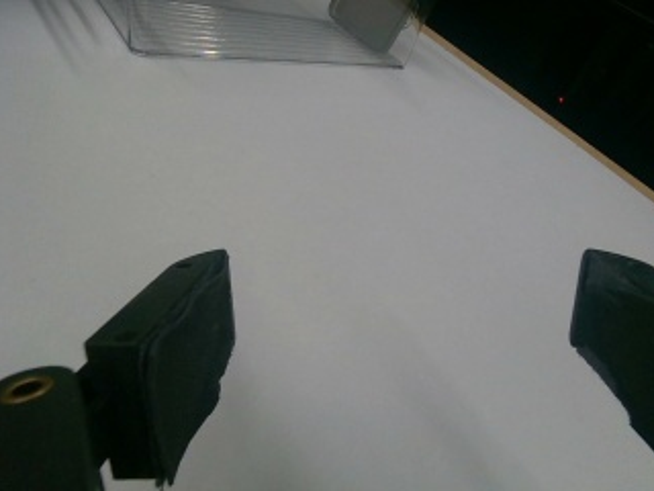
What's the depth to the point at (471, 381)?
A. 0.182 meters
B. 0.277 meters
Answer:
A
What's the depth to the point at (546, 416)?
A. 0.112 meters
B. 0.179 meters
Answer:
B
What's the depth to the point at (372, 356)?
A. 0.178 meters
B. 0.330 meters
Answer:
A
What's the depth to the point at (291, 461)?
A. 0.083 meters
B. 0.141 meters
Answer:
B
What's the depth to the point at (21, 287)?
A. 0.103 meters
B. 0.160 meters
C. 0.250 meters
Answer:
B
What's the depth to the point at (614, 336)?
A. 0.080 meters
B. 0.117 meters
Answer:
A
